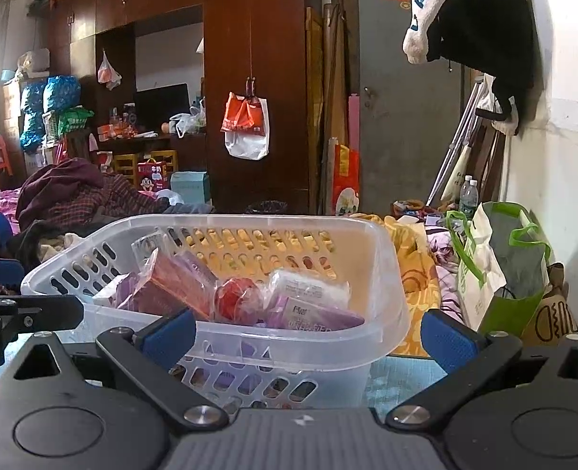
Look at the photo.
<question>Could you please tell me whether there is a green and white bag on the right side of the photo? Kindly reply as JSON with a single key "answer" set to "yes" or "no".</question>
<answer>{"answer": "yes"}</answer>
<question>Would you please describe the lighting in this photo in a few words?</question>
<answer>Bright and fairly even indoors</answer>
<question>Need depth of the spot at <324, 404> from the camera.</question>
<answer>0.7 feet, roughly.</answer>
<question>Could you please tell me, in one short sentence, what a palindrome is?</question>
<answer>A palindrome is a word or phrase that reads the same forwards and backwards.</answer>
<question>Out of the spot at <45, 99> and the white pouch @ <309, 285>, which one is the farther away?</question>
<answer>The spot at <45, 99> lies farther out.</answer>
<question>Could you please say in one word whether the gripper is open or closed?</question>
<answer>Open</answer>
